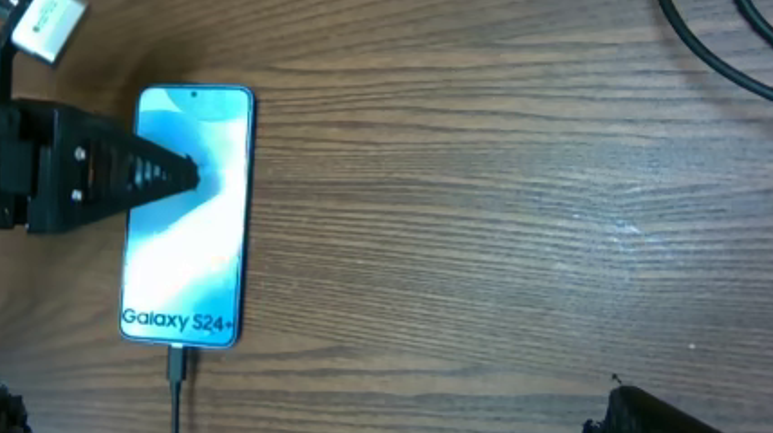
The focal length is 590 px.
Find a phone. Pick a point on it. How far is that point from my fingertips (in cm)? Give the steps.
Where the fingertips would meet: pixel (320, 418), depth ≈ 9.5 cm
Phone: pixel (185, 260), depth ≈ 35.9 cm
Forward = object depth - fingertip depth = 35.9 - 9.5 = 26.4 cm
Right of the fingertips ≈ -8.3 cm
Down from the fingertips ≈ 0.0 cm
Straight-line distance = √(forward² + right² + down²) = √(26.4² + (-8.3)² + 0.0²) = 27.7 cm
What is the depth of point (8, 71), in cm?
29.6
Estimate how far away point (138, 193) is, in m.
0.310
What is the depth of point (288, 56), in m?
0.357
